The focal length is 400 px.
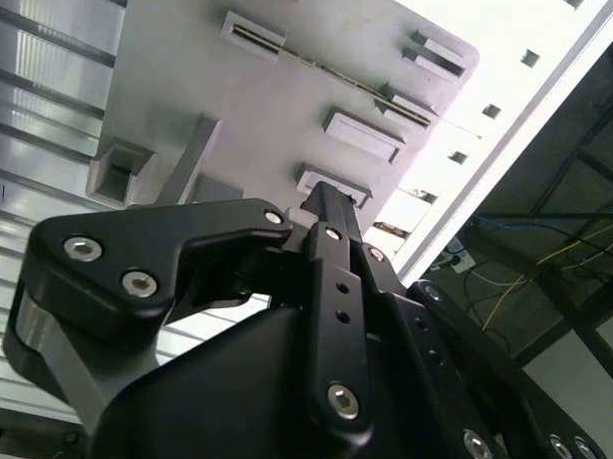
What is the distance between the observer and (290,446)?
6.3 centimetres

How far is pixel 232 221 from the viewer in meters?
0.105

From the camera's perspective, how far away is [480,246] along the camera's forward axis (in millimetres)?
1349

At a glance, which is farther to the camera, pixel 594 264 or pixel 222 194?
pixel 594 264

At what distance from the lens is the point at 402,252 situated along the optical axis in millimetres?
360

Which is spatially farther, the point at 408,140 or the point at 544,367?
the point at 544,367

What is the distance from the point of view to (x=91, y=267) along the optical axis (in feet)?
0.231

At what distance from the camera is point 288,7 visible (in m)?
0.240

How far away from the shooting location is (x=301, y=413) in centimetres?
6.4

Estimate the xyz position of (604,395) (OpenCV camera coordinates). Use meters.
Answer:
(1.083, 0.603, 1.450)

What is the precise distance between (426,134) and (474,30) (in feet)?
0.236

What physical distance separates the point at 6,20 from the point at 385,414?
1.022 feet

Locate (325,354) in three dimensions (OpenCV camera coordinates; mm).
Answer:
(3, 23, 73)

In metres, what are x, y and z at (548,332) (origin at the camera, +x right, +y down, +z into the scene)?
(1.018, 0.436, 1.678)

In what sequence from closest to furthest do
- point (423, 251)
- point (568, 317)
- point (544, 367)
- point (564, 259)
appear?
point (423, 251) → point (568, 317) → point (564, 259) → point (544, 367)

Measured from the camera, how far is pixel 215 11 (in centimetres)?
24.1

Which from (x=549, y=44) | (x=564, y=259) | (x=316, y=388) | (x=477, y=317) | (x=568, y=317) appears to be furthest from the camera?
(x=477, y=317)

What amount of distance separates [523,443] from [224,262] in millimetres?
81

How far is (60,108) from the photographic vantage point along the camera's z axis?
0.906 feet

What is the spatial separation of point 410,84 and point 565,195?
1213 millimetres

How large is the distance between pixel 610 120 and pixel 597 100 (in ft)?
0.259

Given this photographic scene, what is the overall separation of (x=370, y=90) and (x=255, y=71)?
0.078 meters

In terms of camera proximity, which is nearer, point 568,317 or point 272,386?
point 272,386
